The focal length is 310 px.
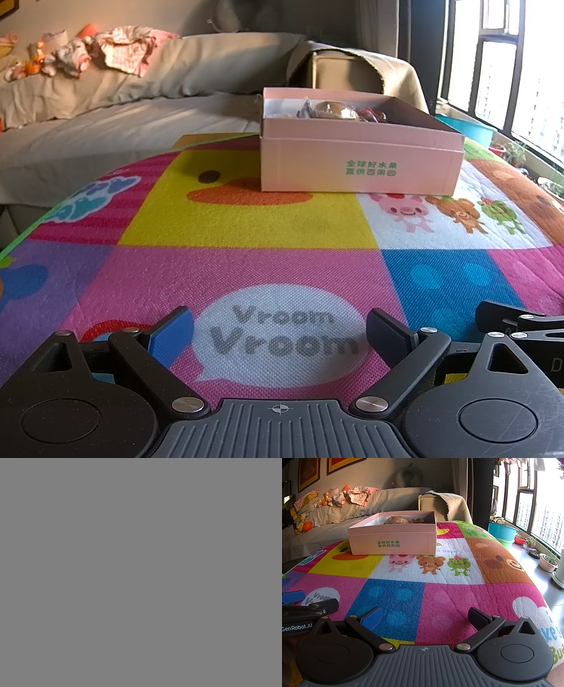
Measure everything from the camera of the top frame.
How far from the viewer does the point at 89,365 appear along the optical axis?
0.258ft

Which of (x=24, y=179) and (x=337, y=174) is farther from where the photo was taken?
(x=24, y=179)

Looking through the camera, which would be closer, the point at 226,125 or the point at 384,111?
the point at 384,111

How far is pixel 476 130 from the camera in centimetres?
117.6

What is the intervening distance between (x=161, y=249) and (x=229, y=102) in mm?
897

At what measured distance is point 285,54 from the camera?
113.4 centimetres

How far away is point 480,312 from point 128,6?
1.788 meters

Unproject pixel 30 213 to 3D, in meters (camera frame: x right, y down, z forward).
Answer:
(-0.867, -0.062, 0.811)

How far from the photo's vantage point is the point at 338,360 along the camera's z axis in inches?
5.25

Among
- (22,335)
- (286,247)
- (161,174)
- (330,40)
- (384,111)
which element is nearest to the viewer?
(22,335)

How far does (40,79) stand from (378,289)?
69.88 inches

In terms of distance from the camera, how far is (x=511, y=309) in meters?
0.116

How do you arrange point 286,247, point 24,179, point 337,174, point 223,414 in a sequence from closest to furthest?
point 223,414
point 286,247
point 337,174
point 24,179

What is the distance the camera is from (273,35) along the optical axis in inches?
44.45

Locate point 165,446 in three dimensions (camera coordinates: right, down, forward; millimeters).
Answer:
(-22, 41, 45)

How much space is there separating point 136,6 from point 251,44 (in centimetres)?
70.9

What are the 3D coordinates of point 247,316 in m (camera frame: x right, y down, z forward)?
(-0.018, 0.046, 0.158)

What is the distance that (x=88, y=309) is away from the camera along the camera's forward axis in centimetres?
15.0

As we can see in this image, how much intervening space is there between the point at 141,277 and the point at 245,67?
119.8 centimetres

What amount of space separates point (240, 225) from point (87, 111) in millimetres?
1412

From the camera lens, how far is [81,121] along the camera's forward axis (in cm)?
93.6

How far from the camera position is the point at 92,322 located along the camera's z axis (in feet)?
0.467
